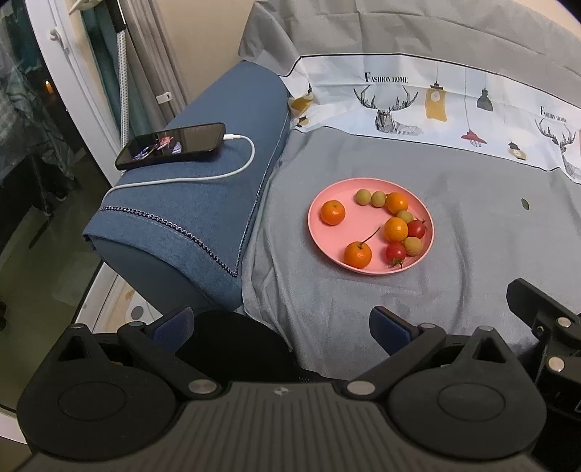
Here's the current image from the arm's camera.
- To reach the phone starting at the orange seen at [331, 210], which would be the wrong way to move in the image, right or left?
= right
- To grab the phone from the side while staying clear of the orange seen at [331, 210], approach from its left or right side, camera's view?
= left
